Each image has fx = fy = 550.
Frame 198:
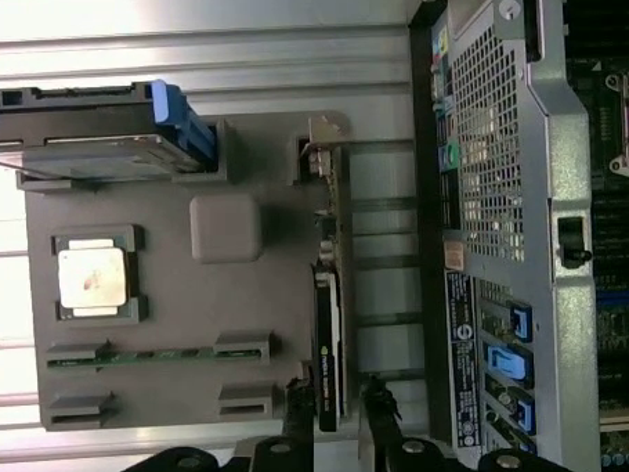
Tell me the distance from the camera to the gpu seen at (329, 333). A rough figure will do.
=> around 12 in
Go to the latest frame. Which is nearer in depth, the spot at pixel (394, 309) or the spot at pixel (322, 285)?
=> the spot at pixel (322, 285)
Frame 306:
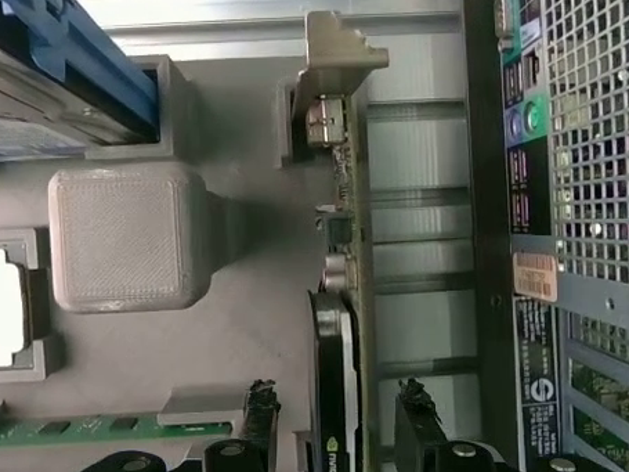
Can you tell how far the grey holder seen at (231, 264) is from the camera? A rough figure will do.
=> around 10 in
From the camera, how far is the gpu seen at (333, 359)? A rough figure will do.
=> around 7 in
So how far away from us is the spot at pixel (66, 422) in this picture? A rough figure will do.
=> around 9 in
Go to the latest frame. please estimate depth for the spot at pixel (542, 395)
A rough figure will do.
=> around 9 in
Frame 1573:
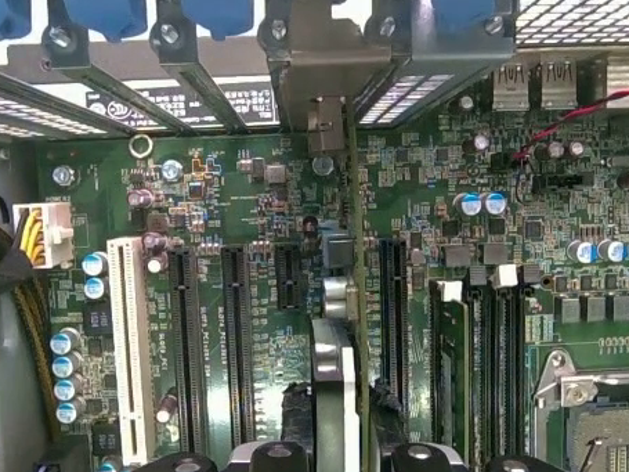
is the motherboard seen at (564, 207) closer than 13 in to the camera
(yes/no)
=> yes
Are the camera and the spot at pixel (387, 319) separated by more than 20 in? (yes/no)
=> no
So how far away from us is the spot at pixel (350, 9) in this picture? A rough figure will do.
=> around 4 in
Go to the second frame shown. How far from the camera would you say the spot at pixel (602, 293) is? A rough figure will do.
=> around 7 in
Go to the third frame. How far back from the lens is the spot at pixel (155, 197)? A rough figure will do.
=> around 8 in
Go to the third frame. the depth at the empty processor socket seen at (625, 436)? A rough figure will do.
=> around 9 in
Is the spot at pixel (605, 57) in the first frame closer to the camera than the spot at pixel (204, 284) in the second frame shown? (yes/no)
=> no
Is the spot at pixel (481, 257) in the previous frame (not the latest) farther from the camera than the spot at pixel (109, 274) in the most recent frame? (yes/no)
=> yes
